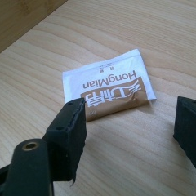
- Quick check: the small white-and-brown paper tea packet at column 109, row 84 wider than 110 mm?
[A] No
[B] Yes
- [A]
